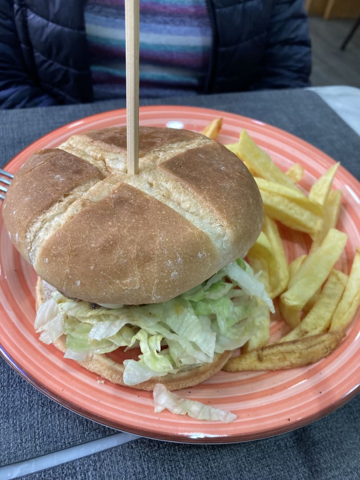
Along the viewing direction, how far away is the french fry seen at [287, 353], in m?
0.235 m.

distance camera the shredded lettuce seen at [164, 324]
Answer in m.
0.234 m.

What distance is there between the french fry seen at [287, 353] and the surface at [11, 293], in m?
0.145 m.

